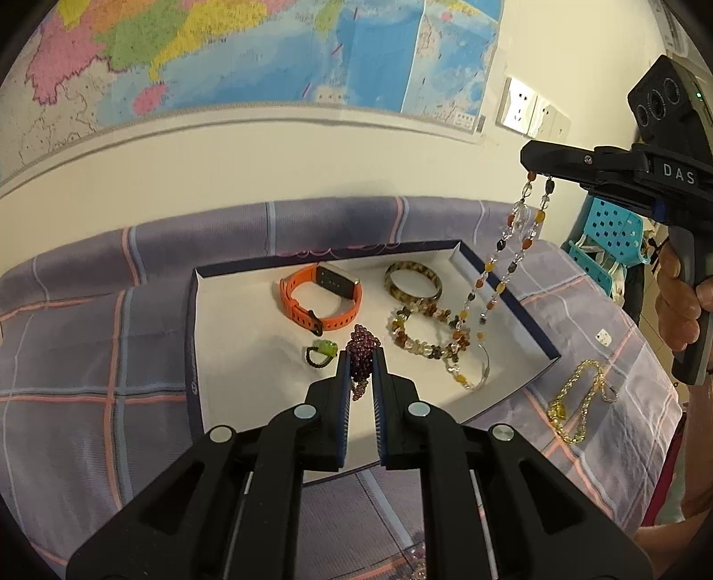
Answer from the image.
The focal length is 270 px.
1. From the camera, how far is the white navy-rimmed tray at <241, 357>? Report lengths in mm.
roughly 187mm
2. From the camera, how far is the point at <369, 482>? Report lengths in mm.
roughly 141mm
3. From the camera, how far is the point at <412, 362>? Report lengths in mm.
roughly 214mm
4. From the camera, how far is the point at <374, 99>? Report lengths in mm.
roughly 252mm
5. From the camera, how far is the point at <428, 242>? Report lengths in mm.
roughly 300mm
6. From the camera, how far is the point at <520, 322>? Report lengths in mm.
roughly 247mm
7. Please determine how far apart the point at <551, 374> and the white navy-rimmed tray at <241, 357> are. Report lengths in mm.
roughly 292mm
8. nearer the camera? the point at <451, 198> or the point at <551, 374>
the point at <551, 374>
